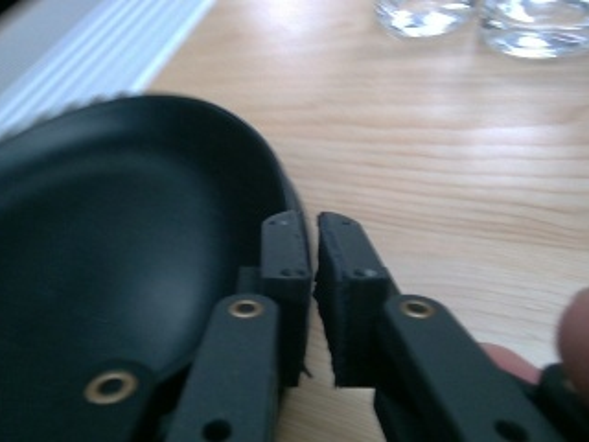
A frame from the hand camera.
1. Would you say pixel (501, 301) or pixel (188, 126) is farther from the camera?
pixel (188, 126)
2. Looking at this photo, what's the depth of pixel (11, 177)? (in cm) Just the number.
20.7
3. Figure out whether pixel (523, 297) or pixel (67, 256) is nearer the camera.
pixel (523, 297)
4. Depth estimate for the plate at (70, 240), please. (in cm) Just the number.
19.4
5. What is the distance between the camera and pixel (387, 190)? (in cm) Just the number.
18.9
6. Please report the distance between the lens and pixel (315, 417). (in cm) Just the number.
13.6
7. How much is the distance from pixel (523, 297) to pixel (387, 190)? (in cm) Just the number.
7.1
